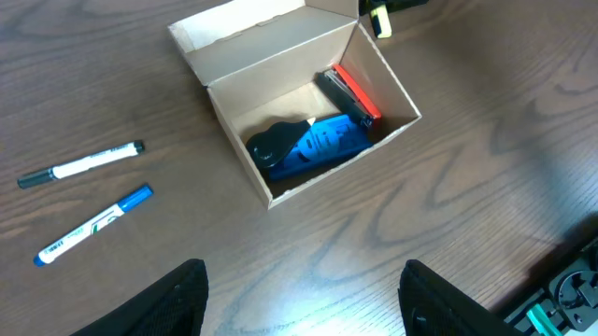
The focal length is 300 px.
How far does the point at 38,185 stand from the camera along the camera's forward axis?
359mm

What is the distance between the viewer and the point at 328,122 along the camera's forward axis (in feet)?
1.306

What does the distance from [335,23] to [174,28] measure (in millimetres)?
203

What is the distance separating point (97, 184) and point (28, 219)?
8.1 centimetres

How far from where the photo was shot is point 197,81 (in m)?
0.414

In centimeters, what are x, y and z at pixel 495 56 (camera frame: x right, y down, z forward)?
(31.7, -18.3, 49.0)

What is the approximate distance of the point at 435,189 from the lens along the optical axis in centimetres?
42.4

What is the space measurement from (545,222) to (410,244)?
0.693 ft

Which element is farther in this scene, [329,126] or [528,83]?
[528,83]

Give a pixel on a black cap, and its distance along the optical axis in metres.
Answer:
(37, 177), 0.348 metres

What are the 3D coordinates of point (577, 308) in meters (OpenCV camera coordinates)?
(0.350, 0.178, 0.381)

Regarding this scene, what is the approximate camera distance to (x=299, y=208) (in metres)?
0.393

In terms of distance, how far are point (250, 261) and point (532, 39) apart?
22.74 inches

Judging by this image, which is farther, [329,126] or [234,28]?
[234,28]

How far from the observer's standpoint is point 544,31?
51.6 centimetres

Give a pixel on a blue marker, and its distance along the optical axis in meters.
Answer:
(93, 225), 0.344 meters

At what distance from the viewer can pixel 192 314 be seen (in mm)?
87

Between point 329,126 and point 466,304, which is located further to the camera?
point 329,126

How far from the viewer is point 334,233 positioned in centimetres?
39.2
